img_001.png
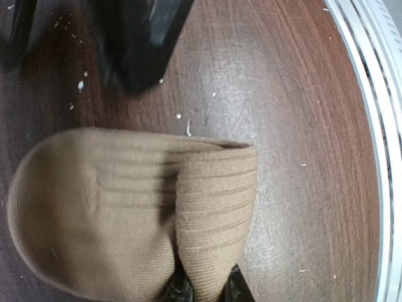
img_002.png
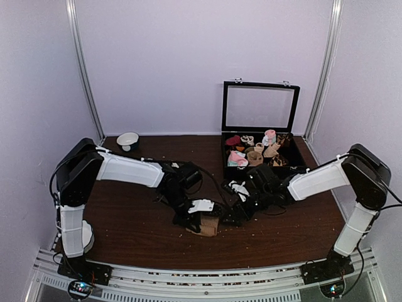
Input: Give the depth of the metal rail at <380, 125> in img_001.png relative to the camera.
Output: approx. 130 millimetres
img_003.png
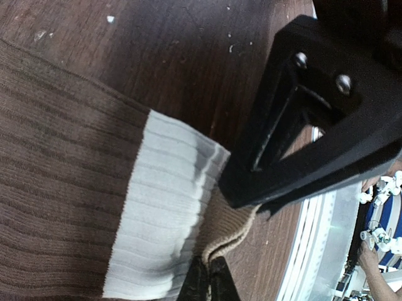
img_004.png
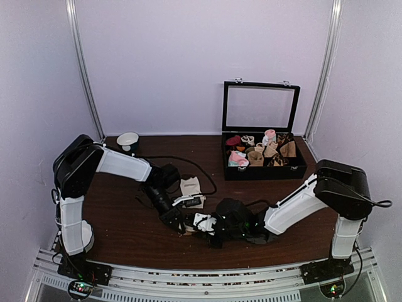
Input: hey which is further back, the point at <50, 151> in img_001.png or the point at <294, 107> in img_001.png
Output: the point at <294, 107> in img_001.png
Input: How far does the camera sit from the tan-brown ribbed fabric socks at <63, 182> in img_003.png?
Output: approx. 58 millimetres
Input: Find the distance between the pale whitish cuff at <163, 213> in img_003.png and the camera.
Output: approx. 86 millimetres
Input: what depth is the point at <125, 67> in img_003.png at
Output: approx. 71 millimetres
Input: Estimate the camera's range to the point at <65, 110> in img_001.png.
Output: approx. 92 millimetres
